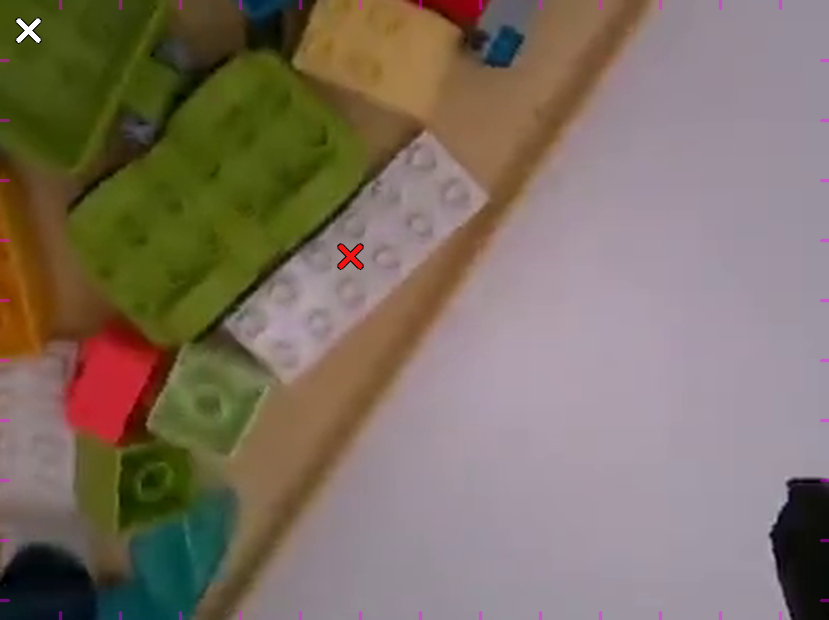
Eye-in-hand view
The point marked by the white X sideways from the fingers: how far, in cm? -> left: 10.5 centimetres
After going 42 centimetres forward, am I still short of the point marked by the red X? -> no
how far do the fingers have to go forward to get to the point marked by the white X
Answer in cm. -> 17.4 centimetres
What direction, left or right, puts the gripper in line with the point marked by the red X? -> left
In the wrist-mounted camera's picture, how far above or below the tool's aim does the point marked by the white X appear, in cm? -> up: 1.9 centimetres
